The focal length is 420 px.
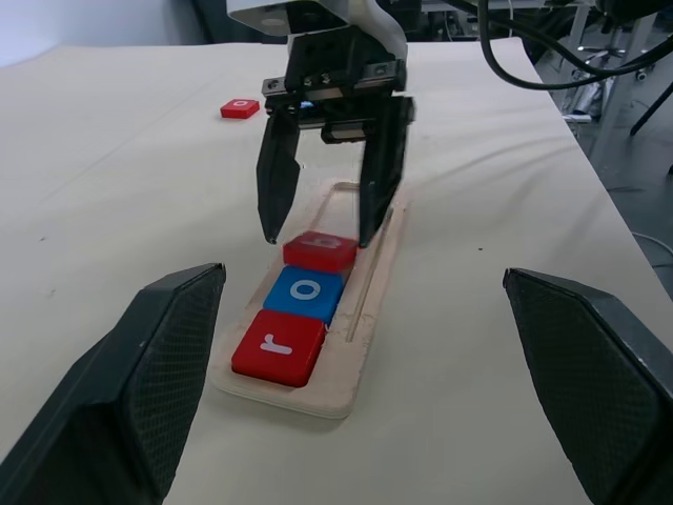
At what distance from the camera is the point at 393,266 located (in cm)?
20.7

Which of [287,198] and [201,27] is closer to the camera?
[287,198]

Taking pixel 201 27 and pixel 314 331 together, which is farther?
pixel 201 27

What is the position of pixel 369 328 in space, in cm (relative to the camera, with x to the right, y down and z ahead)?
(1.4, 3.0, 16.9)

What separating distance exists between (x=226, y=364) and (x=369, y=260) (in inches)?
3.22

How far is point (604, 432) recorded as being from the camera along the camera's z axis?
6.6 centimetres

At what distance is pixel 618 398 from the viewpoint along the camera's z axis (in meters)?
0.064

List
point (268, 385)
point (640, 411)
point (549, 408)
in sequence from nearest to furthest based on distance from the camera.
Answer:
point (640, 411) → point (549, 408) → point (268, 385)

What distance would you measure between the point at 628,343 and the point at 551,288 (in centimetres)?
2.0

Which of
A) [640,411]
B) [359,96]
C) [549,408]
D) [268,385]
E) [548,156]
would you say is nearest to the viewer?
[640,411]

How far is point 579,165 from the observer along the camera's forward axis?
0.301 meters

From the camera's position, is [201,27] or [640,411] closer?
[640,411]

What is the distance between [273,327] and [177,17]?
1.118 m

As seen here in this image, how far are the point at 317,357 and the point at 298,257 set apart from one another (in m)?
0.052

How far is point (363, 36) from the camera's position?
18.8 centimetres

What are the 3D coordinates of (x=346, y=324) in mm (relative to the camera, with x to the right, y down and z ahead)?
(4, 29, 172)

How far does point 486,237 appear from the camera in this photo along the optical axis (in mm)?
228

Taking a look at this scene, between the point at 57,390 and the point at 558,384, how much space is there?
0.085m

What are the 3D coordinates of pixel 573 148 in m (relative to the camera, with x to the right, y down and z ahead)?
(0.187, -0.084, 0.322)

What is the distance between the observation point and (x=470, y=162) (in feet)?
1.010

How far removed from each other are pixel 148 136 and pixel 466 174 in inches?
11.31

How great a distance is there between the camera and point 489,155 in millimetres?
318

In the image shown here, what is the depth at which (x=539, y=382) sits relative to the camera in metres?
0.085
